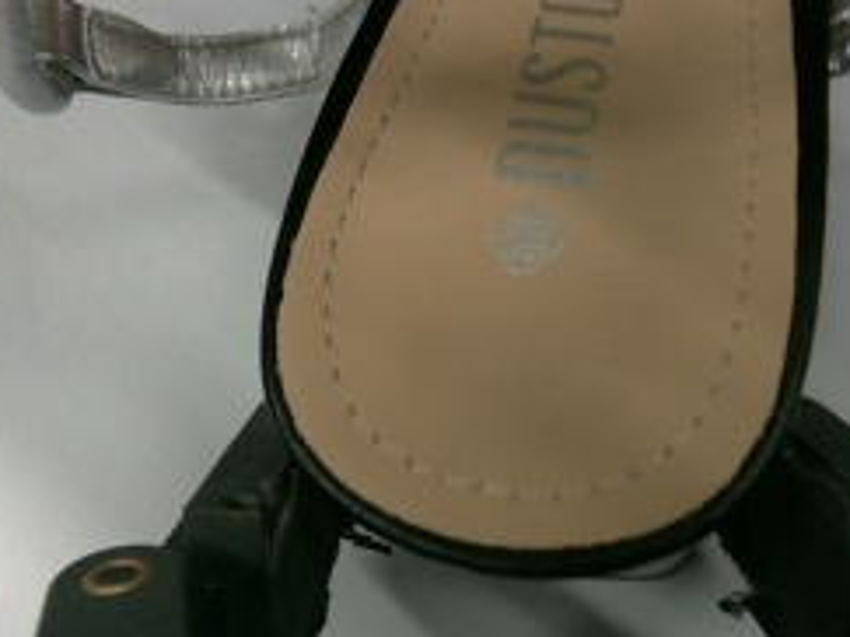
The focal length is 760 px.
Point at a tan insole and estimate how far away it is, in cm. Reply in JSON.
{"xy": [540, 302], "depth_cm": 7.7}
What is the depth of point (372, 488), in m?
0.064
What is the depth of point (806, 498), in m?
0.073
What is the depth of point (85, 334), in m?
0.133
